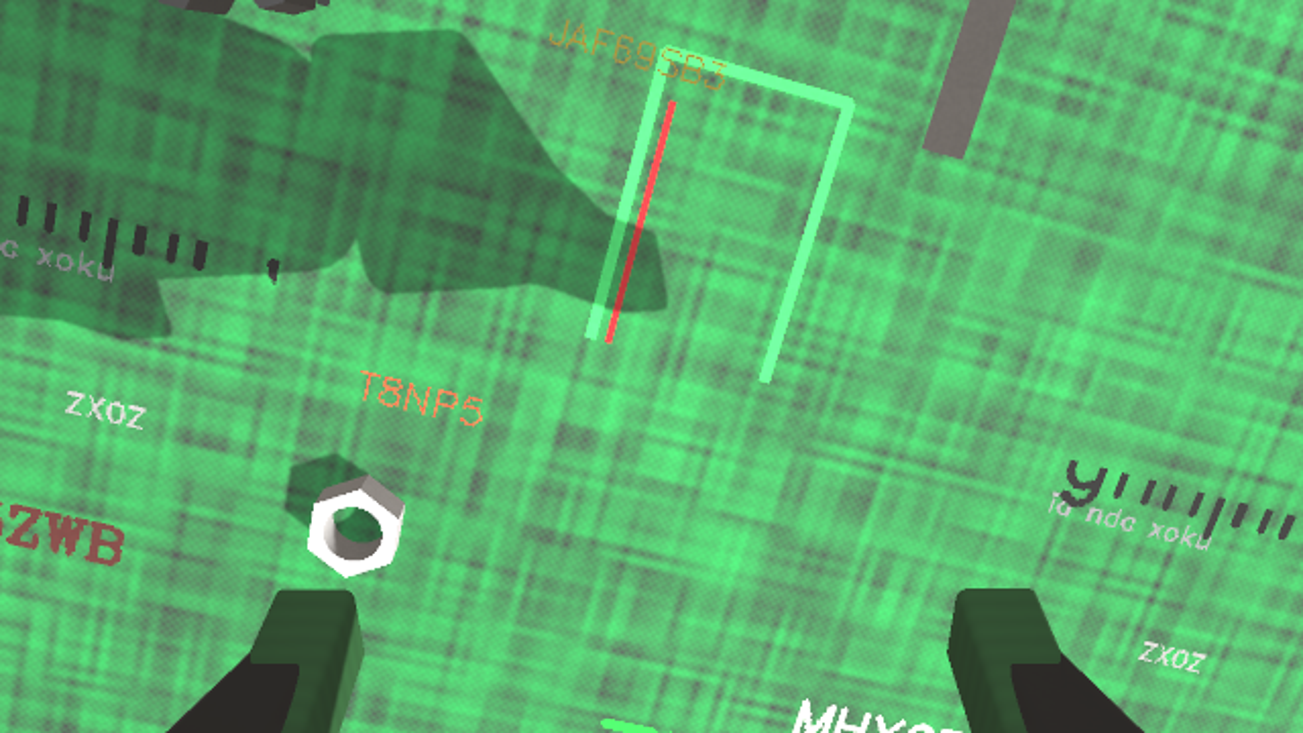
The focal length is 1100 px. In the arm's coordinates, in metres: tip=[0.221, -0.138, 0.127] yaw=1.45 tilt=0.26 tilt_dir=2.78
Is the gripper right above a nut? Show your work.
Nut: at (351, 550)
Going straight down, the gripper lands at: (636, 462)
Gap right in the image ~ -0.045 m
Gap up in the image ~ -0.012 m
Image right, in the arm's axes = (cos(yaw), sin(yaw)) = (cos(1.45), sin(1.45)) = (0.121, 0.993)
Image up, in the arm's axes = (-sin(yaw), cos(yaw)) = (-0.993, 0.121)
Move = gap right * image right + gap up * image up = -0.045 * (0.121, 0.993) + (-0.012) * (-0.993, 0.121) = (0.006, -0.046) m
Goal = tip + move = (0.221, -0.138) + (0.006, -0.046) = (0.227, -0.184) m
Distance to move = sqrt(0.006**2 + (-0.046)**2) = 0.046 m
Lined up (within 0.02 m)? 0.046 >= 0.02, so no
